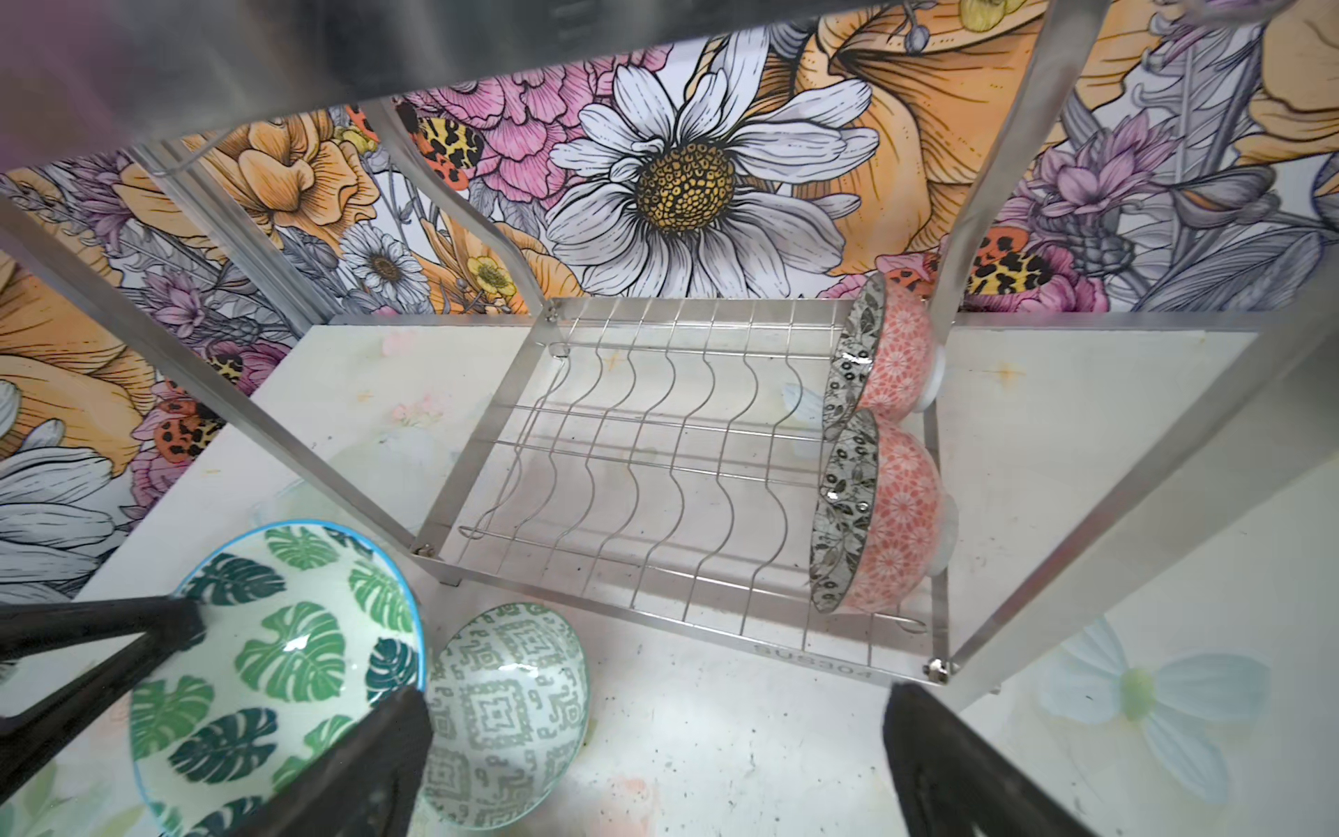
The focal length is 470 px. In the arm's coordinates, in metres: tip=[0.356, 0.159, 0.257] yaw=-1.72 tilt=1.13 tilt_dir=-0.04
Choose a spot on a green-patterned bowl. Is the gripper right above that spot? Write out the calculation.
Green-patterned bowl: at (309, 646)
Going straight down, the gripper lands at: (742, 786)
Offset right in the picture ≈ -0.193 m
Offset up in the picture ≈ 0.048 m
Picture right, in the arm's axes = (cos(yaw), sin(yaw)) = (cos(-1.72), sin(-1.72)) = (-0.149, -0.989)
Picture up, in the arm's axes = (-sin(yaw), cos(yaw)) = (0.989, -0.149)
Move = offset right × picture right + offset up × picture up = -0.193 × (-0.149, -0.989) + 0.048 × (0.989, -0.149) = (0.076, 0.184) m
New position = tip + move = (0.356, 0.159) + (0.076, 0.184) = (0.432, 0.343) m
Length of the move = √(0.076² + 0.184²) = 0.199 m
Lined up (within 0.02 m)? 0.199 ≥ 0.02, so no
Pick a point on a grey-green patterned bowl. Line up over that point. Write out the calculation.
Grey-green patterned bowl: at (509, 690)
Going straight down, the gripper lands at: (742, 786)
Offset right in the picture ≈ -0.161 m
Offset up in the picture ≈ 0.056 m
Picture right, in the arm's axes = (cos(yaw), sin(yaw)) = (cos(-1.72), sin(-1.72)) = (-0.149, -0.989)
Picture up, in the arm's axes = (-sin(yaw), cos(yaw)) = (0.989, -0.149)
Move = offset right × picture right + offset up × picture up = -0.161 × (-0.149, -0.989) + 0.056 × (0.989, -0.149) = (0.079, 0.151) m
New position = tip + move = (0.356, 0.159) + (0.079, 0.151) = (0.435, 0.310) m
Length of the move = √(0.079² + 0.151²) = 0.170 m
Lined up already (within 0.02 m)? 0.170 ≥ 0.02, so no
